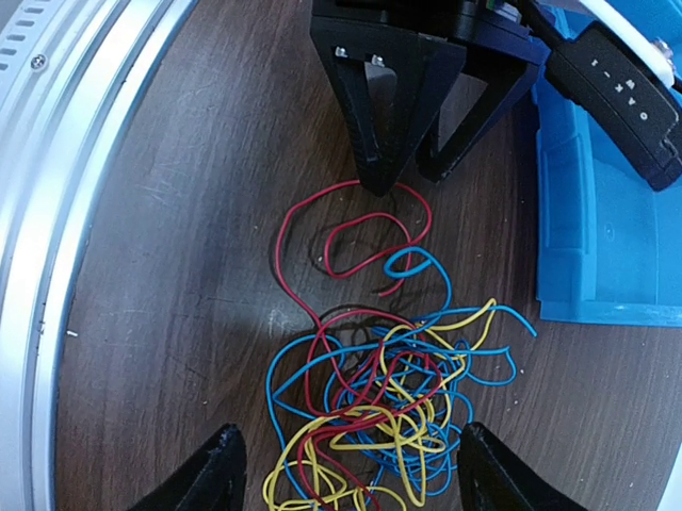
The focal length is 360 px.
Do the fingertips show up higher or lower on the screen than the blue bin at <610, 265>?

Lower

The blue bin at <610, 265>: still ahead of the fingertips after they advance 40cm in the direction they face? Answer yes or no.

No

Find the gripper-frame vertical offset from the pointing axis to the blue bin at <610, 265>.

2.5cm down

